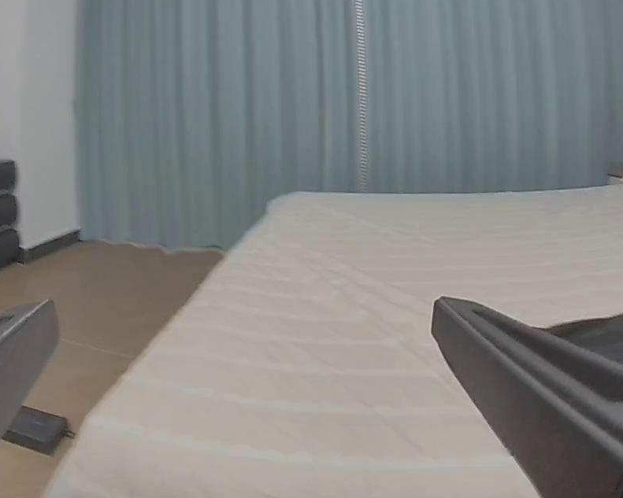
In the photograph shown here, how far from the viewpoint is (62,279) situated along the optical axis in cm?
173.2

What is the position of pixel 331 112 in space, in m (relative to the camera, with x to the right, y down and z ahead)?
(0.111, -0.655, 1.932)

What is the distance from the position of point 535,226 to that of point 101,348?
1.384 meters

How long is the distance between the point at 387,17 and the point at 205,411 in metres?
1.885

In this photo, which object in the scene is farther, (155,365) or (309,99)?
(309,99)

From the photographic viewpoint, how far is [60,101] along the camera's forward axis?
1.903 m

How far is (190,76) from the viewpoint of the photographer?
1930 millimetres

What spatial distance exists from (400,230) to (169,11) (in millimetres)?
1673

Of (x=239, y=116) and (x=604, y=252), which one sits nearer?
(x=604, y=252)

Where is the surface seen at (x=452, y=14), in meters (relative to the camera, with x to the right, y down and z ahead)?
(0.729, -1.073, 1.727)

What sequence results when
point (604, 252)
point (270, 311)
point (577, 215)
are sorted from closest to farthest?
point (270, 311), point (604, 252), point (577, 215)

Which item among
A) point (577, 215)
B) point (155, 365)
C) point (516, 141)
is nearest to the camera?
point (155, 365)

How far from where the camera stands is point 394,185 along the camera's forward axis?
6.653 ft

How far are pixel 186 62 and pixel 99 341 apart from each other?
1.432 meters

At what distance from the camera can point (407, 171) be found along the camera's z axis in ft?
6.559

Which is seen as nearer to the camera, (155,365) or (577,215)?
(155,365)

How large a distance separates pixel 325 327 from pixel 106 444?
355 mm

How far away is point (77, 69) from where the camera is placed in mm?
1964

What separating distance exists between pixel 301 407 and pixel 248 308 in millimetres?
260

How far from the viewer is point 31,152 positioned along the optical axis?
1.777m

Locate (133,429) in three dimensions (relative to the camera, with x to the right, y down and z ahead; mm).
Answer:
(-179, 204, 419)

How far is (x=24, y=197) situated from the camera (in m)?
1.786

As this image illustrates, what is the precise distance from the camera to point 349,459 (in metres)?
0.413
